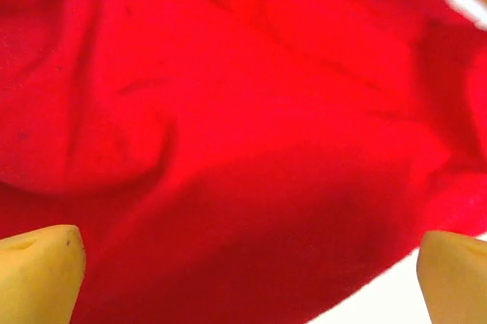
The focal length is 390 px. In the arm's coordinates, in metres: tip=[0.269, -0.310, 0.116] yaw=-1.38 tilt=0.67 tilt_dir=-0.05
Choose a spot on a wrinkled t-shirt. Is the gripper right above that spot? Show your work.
Wrinkled t-shirt: pixel (236, 93)
Where the gripper would land: (216, 218)
Error right in the picture ≈ 0.008 m
Error up in the picture ≈ 0.059 m
Picture right, in the arm's axes = (cos(yaw), sin(yaw)) = (cos(-1.38), sin(-1.38)) = (0.190, -0.982)
Picture up, in the arm's axes = (-sin(yaw), cos(yaw)) = (0.982, 0.190)
Move = error right · picture right + error up · picture up = 0.008 · (0.190, -0.982) + 0.059 · (0.982, 0.190) = (0.059, 0.003) m
Target = tip + move = (0.269, -0.310) + (0.059, 0.003) = (0.328, -0.307) m
Length of the move = √(0.059² + 0.003²) = 0.059 m
Lined up (within 0.02 m)? 0.059 ≥ 0.02, so no
